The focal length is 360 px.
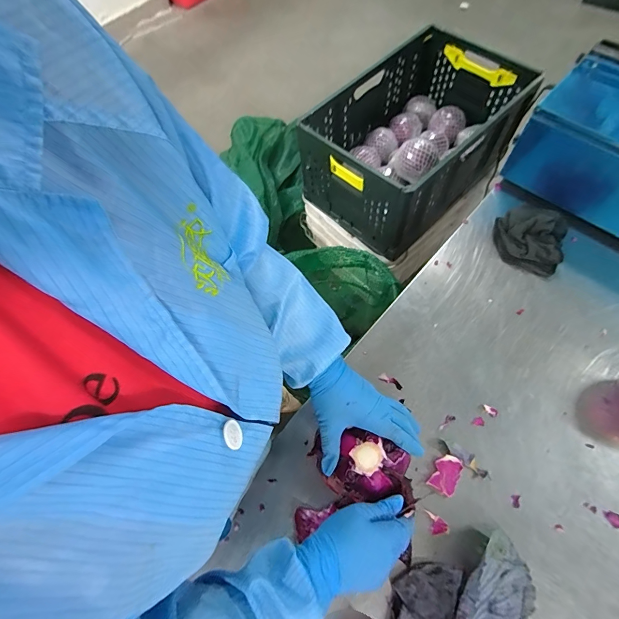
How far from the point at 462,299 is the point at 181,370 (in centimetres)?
60.1

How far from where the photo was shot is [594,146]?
25.43 inches

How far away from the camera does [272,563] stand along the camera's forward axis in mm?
360

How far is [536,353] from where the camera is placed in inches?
24.88

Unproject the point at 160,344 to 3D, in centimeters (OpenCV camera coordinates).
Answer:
(-8.7, 2.0, 20.8)

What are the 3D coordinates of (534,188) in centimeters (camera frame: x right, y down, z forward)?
(49.4, -26.5, 78.7)

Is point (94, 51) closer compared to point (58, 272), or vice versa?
point (58, 272)

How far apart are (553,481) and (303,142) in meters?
0.98

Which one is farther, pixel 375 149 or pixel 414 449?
pixel 375 149

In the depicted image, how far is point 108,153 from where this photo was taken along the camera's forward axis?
0.691 feet

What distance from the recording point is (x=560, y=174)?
2.392 ft

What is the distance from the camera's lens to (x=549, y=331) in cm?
65.0

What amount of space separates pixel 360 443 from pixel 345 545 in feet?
0.37

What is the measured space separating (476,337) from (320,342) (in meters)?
0.36

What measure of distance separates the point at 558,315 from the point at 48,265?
0.76 meters

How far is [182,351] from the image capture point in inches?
8.58

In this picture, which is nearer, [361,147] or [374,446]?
[374,446]

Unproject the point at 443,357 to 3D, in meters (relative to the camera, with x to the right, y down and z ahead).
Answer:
(0.238, 0.085, 0.634)

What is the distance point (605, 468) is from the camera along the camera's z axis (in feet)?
1.80

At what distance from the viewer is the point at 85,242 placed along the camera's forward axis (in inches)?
7.35

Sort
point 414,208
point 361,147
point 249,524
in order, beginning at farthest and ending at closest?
1. point 361,147
2. point 414,208
3. point 249,524

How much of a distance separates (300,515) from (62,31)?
576 millimetres

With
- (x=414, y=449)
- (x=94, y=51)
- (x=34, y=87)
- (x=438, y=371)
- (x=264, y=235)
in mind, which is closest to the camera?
(x=34, y=87)
